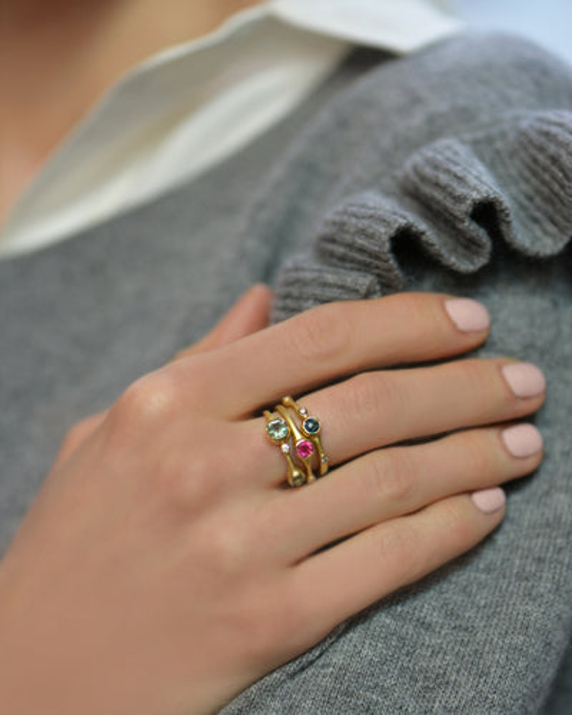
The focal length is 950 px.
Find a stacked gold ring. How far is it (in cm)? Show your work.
Position in the image: (299, 441)
Endpoints: (282, 398), (312, 481)
Apparent span = sqrt((312 - 282)**2 + (481 - 398)**2) = 88 px
Real span ~ 2.1 cm
Depth = focal length * real span / apparent span = 950 * 2.1 / 88 = 22.7 cm
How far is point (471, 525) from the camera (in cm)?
22.9
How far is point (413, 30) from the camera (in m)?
0.314
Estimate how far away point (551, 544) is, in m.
0.228
